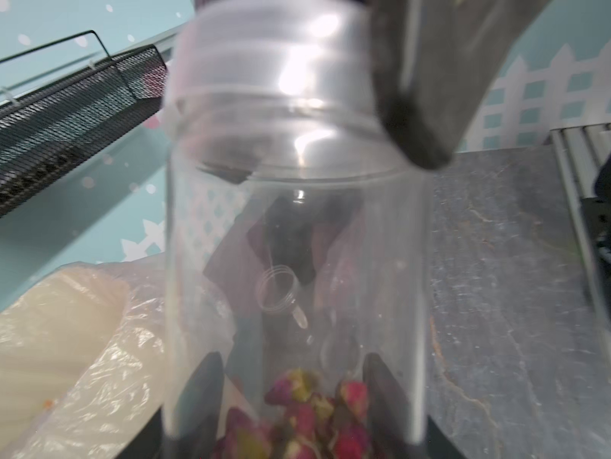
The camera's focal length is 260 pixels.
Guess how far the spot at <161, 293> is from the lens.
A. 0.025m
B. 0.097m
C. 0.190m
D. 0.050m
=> C. 0.190m
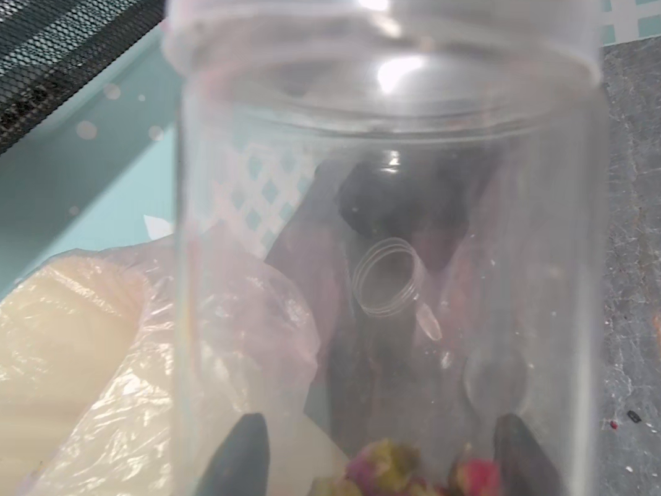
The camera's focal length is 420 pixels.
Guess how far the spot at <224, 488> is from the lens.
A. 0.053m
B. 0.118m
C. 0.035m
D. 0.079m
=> D. 0.079m
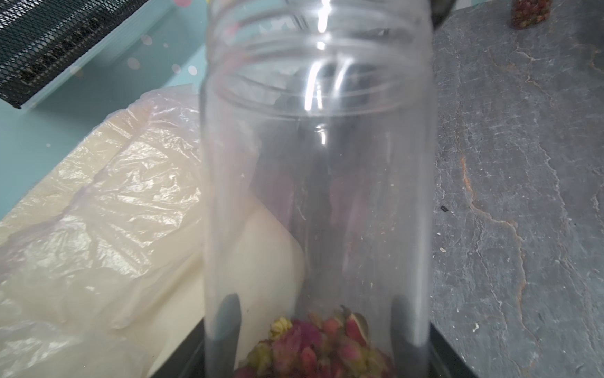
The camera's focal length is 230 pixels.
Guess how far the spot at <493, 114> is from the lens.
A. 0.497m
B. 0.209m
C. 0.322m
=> C. 0.322m
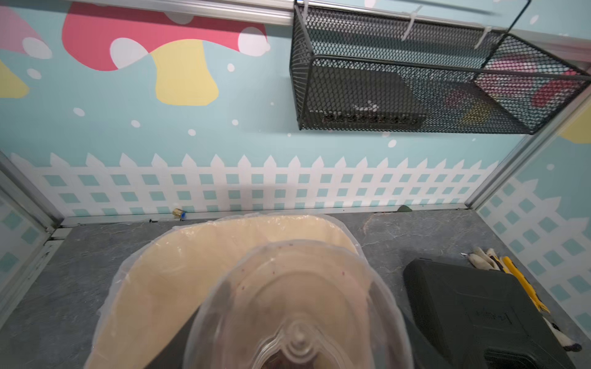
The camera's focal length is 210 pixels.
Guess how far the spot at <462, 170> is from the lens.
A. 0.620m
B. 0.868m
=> A. 0.620m
